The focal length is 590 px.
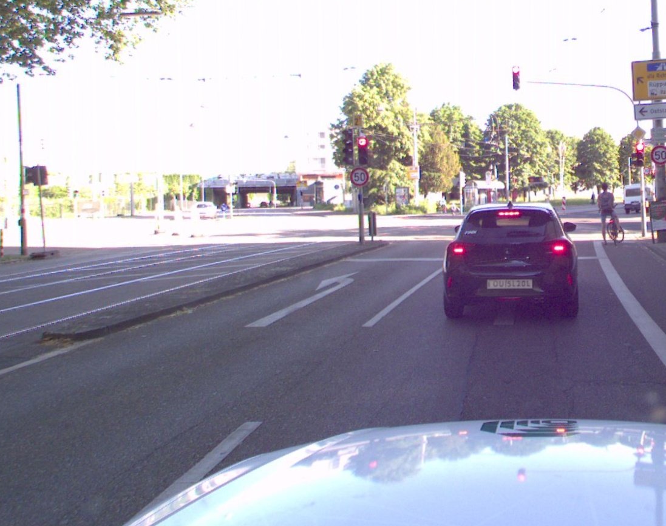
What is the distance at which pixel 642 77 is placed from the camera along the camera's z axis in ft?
49.5

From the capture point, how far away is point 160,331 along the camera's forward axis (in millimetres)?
8016

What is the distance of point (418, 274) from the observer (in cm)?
1176

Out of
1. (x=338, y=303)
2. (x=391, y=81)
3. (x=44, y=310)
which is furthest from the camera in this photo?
(x=391, y=81)

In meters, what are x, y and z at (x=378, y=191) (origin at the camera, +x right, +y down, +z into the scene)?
(4.90, -7.19, 61.17)

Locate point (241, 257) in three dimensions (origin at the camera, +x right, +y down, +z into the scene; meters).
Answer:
(-2.16, -0.20, 17.30)

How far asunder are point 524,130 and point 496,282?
230 ft

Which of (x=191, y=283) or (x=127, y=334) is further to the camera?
(x=191, y=283)

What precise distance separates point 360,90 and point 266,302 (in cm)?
5238

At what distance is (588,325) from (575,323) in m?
0.16

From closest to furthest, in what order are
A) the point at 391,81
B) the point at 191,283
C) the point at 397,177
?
the point at 191,283
the point at 391,81
the point at 397,177

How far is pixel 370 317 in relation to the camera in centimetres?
772

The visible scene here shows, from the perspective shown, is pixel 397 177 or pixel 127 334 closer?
pixel 127 334

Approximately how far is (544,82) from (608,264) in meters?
10.0

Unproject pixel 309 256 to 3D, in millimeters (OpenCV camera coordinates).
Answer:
(-380, -172, 15178)

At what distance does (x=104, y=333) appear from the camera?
792 cm

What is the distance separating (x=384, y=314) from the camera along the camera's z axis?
7.95m

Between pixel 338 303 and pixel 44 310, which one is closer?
pixel 338 303

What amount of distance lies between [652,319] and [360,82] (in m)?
59.3

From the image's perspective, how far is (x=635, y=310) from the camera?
6.90 m

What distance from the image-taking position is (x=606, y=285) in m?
8.93

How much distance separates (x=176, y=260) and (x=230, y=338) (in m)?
10.7

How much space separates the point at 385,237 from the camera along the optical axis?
2256 cm
